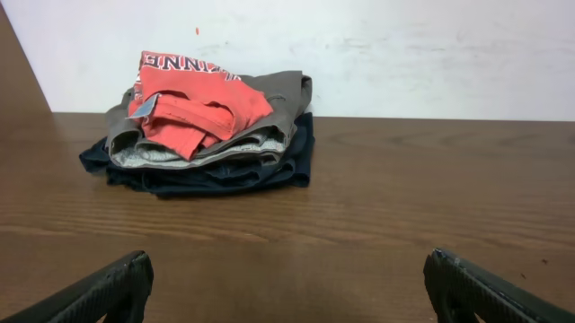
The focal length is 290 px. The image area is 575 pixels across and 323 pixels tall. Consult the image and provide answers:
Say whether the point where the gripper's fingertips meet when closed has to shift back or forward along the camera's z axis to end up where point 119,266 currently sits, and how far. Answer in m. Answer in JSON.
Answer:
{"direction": "back", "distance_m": 0.017}

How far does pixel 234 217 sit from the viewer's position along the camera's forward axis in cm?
35.7

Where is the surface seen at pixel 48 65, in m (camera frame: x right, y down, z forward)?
(-0.492, -0.197, 0.588)

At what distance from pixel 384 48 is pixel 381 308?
453 mm

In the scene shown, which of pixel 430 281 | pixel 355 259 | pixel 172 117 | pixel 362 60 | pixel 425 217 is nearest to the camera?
pixel 430 281

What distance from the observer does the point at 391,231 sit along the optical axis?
1.105 feet

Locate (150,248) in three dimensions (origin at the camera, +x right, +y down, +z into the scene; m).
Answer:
(-0.151, 0.094, 0.316)

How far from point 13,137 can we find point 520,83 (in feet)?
3.184

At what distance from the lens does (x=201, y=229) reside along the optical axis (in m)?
0.339

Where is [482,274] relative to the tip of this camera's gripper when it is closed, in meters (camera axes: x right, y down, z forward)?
(0.049, -0.005, -0.023)

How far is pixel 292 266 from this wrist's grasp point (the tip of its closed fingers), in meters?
0.212

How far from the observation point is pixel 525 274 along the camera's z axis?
11.25 inches

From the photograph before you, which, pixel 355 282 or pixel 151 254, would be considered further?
pixel 151 254

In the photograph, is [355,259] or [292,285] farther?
[355,259]

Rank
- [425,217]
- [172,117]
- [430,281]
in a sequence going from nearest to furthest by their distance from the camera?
[430,281] < [172,117] < [425,217]

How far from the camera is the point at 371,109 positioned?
60.2 cm

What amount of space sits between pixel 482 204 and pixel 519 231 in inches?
1.99

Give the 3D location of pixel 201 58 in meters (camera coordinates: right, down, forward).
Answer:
(-0.171, -0.201, 0.567)

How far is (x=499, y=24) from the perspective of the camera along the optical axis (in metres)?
0.510

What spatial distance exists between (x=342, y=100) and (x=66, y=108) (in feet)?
1.977

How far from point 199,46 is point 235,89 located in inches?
8.51

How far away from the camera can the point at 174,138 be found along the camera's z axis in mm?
335

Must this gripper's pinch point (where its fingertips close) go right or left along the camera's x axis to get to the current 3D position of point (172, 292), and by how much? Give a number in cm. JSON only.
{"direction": "left", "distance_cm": 10.9}

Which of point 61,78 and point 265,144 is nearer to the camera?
point 265,144

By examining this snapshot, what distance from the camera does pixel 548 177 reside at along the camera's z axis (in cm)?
42.6

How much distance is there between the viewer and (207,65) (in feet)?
1.410

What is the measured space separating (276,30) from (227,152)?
0.988 ft
